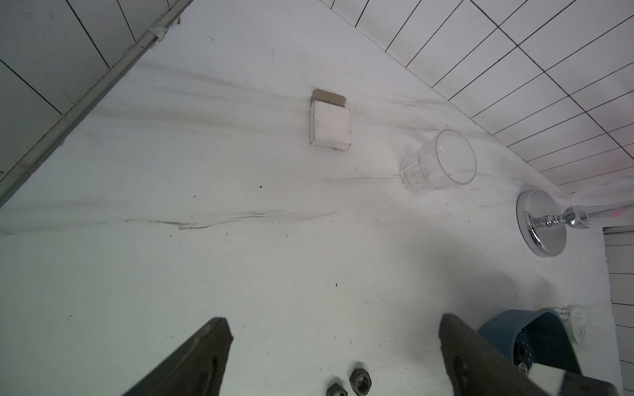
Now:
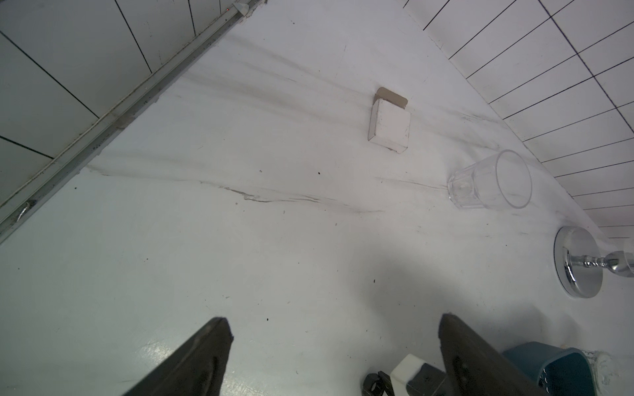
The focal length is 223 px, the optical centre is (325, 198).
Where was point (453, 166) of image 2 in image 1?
[403, 154]
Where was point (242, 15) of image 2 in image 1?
[158, 39]
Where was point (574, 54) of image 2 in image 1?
[495, 28]
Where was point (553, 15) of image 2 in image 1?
out of view
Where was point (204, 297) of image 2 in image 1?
[145, 343]
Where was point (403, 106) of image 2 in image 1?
[342, 104]
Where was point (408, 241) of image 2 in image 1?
[367, 237]
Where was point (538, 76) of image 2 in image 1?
[469, 54]
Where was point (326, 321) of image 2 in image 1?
[289, 338]
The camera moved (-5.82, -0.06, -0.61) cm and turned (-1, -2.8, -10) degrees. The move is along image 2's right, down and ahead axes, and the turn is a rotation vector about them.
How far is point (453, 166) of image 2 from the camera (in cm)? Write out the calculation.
Same point in image 1: (403, 154)
Lens distortion: small
Corrected for the turn = (403, 154) rotated by (1, 2.8, 10) degrees = (423, 165)
Disparity in x = 423 − 453 = -30 px
Pixels from centre = 423 − 325 = 98 px
Depth = (focal length × move right − pixels from centre × move ahead) / disparity = (223 × (-5.82) − 98 × (-0.61)) / (-30) = (-1297.86 − (-59.78)) / (-30) = -1238.08 / (-30) = 41.3 cm
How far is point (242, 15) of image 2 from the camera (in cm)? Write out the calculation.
Same point in image 1: (158, 39)
Lens distortion: small, but non-square pixels can throw off triangulation
Depth by eye ≈ 31.7 cm
